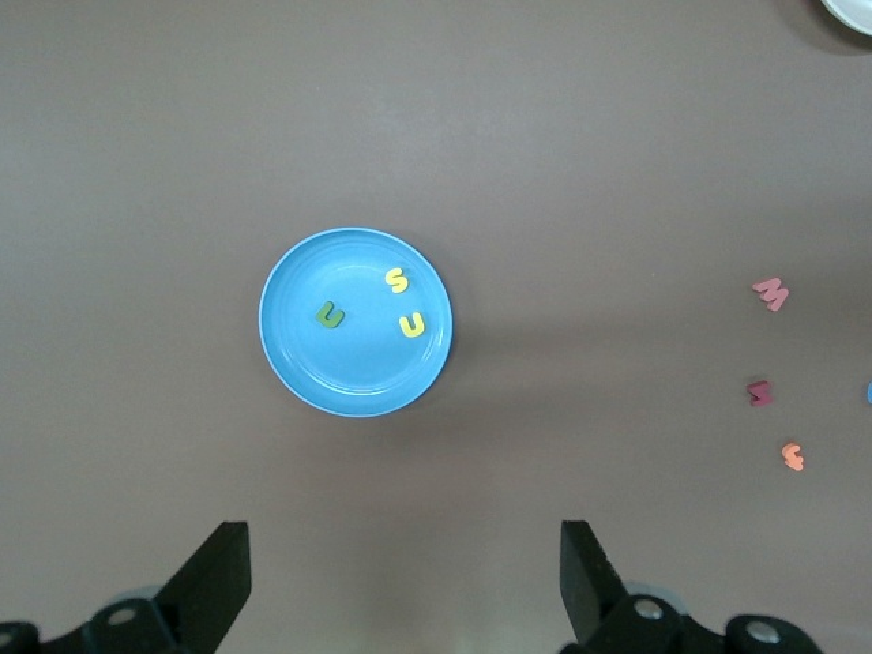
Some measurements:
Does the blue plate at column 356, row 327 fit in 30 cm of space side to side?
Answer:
yes
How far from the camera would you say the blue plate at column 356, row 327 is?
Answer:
55.7 cm
